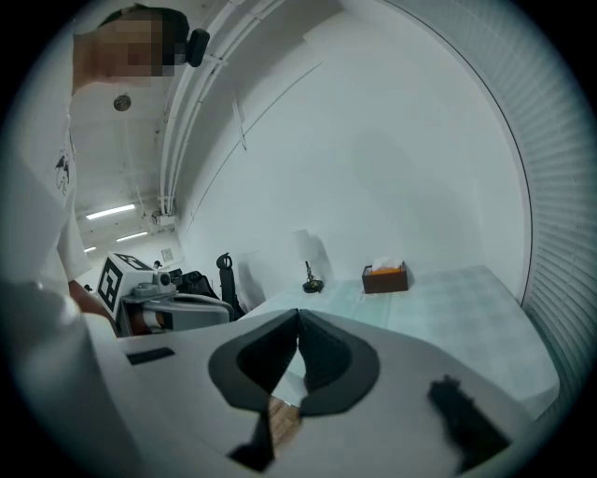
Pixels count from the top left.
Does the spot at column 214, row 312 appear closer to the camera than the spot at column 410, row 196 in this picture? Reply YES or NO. YES
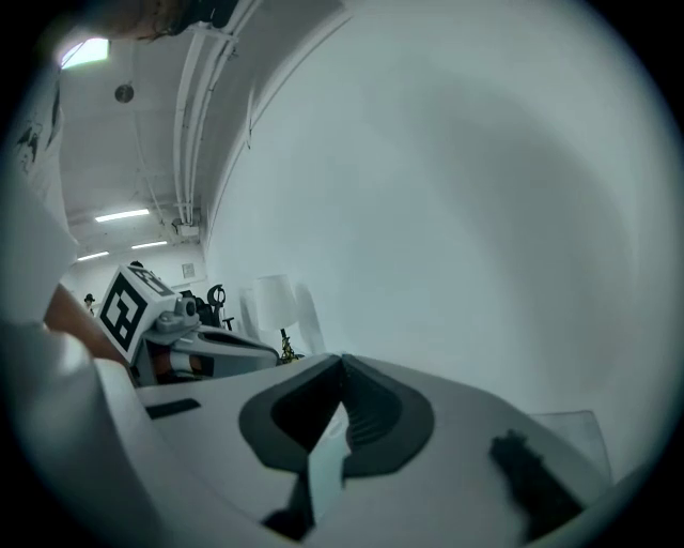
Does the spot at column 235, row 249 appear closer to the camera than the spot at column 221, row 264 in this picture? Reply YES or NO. YES
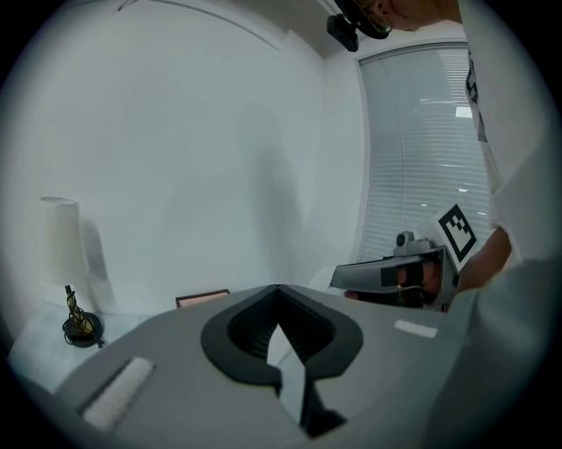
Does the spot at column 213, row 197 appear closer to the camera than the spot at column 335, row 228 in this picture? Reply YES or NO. YES
